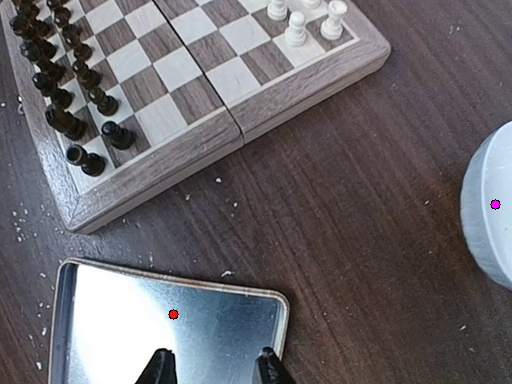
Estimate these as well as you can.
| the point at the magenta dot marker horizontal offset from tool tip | right: 0.221 metres |
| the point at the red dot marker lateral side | left |
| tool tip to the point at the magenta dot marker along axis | 0.109 metres |
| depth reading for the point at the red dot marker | 0.225 metres |
